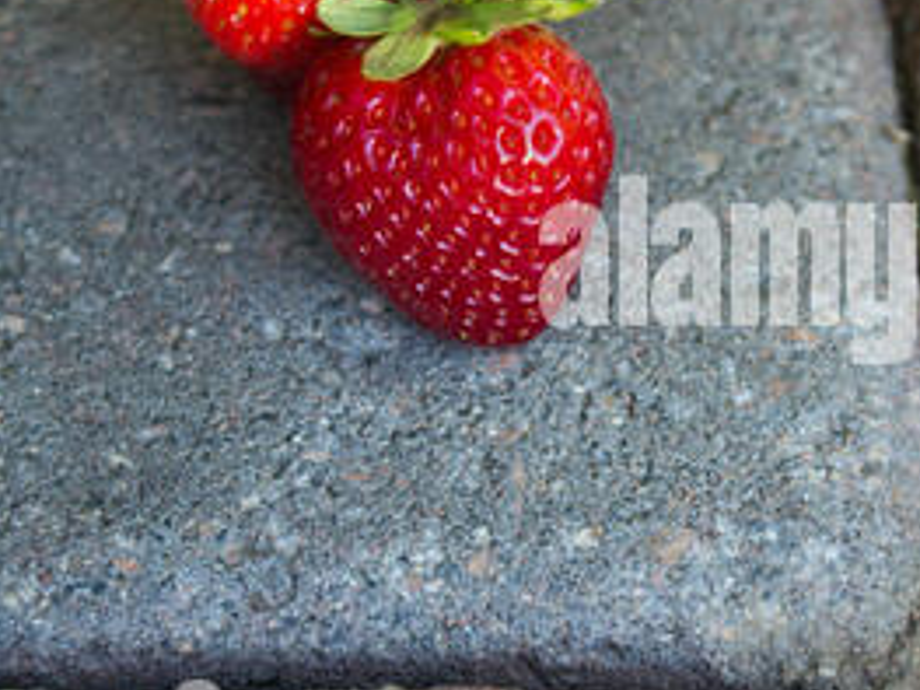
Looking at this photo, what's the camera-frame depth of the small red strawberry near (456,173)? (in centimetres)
26.6 cm.

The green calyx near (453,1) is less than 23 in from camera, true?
Yes.

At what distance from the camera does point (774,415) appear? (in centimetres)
27.8 cm.

